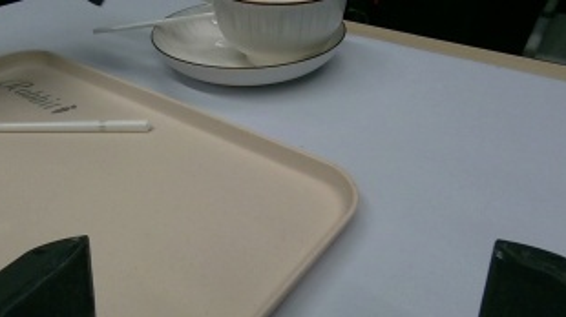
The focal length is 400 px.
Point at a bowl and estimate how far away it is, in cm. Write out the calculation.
Position in the image: (276, 30)
Opposite edges: (221, 31), (335, 31)
Size in the image = 335 - 221 = 114 px
Real size ~ 9.4 cm
Depth = focal length * real size / size in the image = 400 * 9.4 / 114 = 33.0 cm
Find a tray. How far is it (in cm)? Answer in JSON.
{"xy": [210, 210], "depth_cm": 23.2}
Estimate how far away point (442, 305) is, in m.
0.183
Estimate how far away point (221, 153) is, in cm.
27.0
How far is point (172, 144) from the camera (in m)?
0.280
